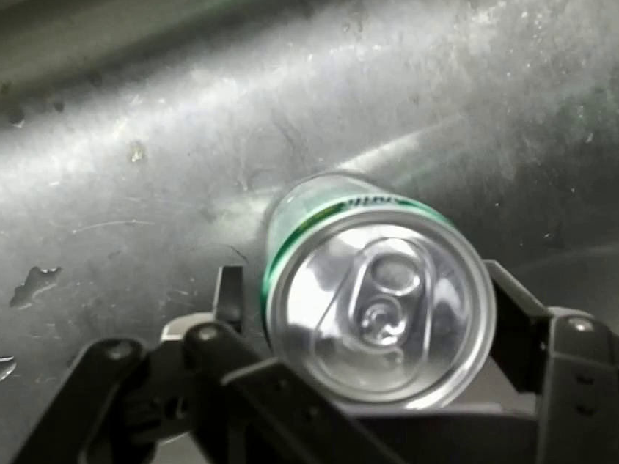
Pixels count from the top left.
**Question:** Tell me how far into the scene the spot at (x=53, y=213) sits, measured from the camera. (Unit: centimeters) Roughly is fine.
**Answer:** 21 centimeters

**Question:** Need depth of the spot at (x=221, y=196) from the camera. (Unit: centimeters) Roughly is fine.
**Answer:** 21 centimeters

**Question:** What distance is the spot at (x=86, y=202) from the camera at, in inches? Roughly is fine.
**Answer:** 8 inches

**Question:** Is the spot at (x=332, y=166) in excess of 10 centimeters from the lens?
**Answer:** yes

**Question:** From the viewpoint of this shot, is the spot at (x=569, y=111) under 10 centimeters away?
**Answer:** no

